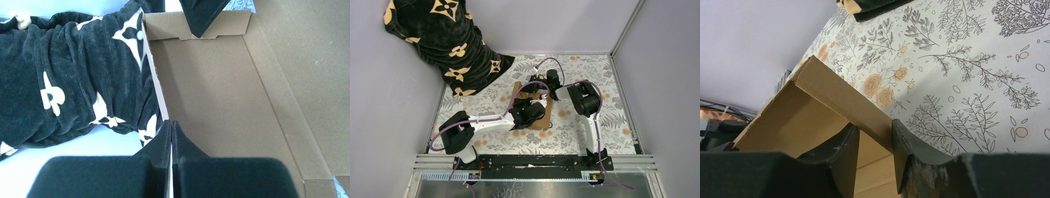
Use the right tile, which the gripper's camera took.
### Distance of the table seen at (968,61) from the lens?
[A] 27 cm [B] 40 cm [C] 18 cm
[C] 18 cm

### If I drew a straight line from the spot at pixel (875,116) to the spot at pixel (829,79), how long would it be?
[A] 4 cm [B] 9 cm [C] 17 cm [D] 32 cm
[A] 4 cm

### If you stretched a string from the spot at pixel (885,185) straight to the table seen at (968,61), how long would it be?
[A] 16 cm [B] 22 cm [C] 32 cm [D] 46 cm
[A] 16 cm

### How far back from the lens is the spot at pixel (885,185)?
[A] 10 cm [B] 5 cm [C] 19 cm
[C] 19 cm

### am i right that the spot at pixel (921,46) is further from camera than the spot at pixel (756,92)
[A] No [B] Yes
[A] No

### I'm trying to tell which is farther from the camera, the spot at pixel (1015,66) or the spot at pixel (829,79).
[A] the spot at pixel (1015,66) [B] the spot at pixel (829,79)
[A] the spot at pixel (1015,66)

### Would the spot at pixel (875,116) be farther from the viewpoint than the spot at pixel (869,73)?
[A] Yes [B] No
[B] No

